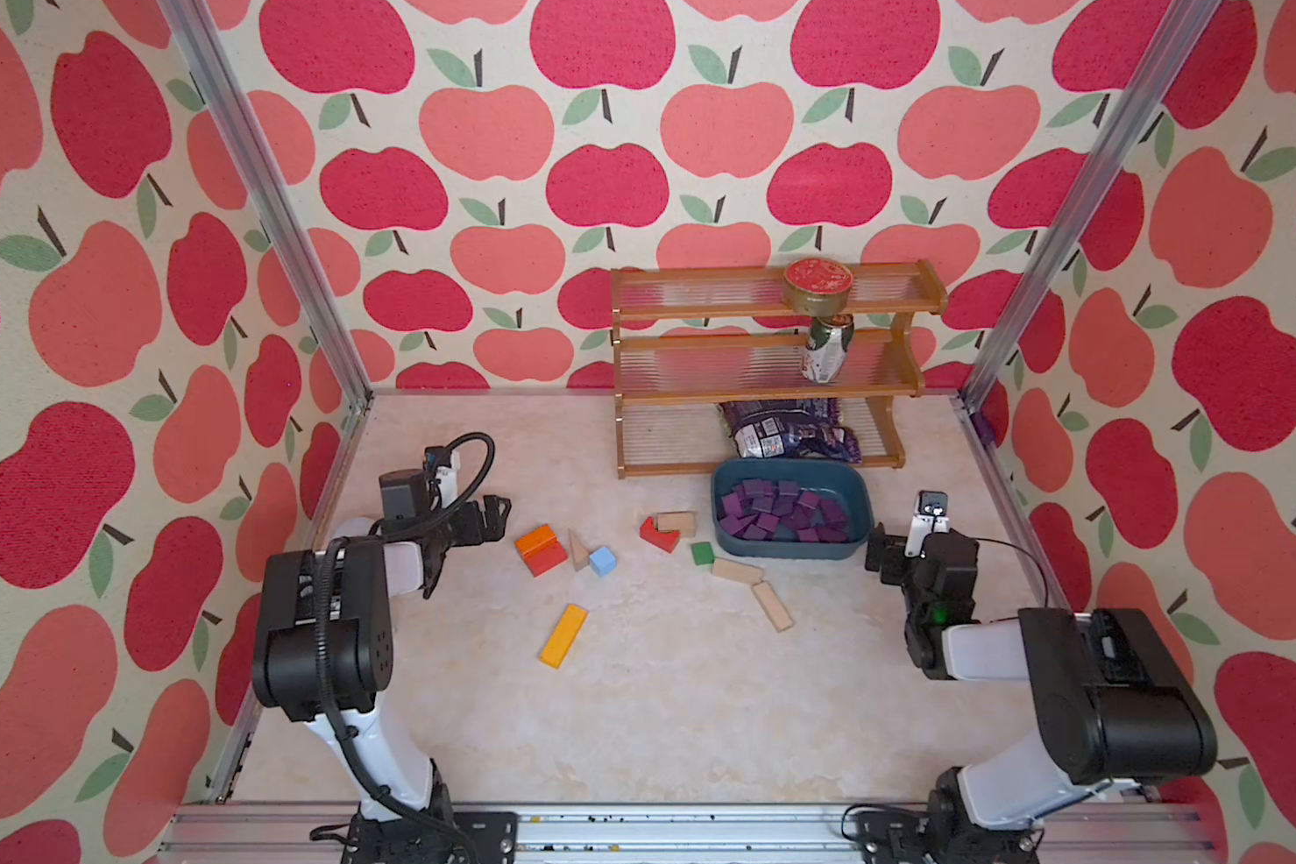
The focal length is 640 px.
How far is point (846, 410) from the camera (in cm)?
118.5
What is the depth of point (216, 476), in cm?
85.2
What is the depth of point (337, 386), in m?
1.224
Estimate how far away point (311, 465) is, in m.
1.081
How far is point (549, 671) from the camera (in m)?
0.894
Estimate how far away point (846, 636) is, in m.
0.926
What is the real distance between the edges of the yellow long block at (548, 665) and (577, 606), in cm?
9.1
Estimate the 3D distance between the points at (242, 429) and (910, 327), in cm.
102.6
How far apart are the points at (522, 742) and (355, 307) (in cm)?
77.0
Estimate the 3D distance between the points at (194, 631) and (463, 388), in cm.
63.3
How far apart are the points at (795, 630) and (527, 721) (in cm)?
39.8
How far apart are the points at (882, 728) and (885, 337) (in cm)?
62.6
